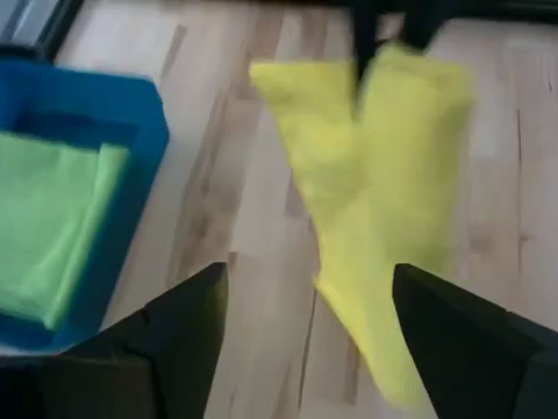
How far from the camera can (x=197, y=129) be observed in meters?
0.41

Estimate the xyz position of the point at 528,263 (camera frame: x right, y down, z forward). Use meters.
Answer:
(0.223, 0.048, 0.334)

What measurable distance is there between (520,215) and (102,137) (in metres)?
0.43

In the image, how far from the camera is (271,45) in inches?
17.58

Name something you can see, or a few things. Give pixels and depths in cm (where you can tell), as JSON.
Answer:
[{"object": "folded light green towel", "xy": [8, 221], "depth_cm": 32.9}, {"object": "blue tray", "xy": [141, 116]}]

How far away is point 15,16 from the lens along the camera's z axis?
479mm

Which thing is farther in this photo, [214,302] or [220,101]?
[220,101]

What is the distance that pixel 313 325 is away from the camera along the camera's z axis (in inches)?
12.83

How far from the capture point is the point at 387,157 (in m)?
0.14

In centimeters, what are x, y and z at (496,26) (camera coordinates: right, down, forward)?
(25.2, -21.2, 43.4)

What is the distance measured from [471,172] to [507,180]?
34 millimetres

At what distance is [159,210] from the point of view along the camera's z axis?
37.6 cm

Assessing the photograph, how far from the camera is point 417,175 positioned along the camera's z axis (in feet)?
0.42

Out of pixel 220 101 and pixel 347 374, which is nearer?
pixel 347 374

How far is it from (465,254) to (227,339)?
22.7 cm

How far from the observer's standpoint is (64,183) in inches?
13.38

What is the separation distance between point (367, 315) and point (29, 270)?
290 millimetres

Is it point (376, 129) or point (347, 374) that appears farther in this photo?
point (347, 374)
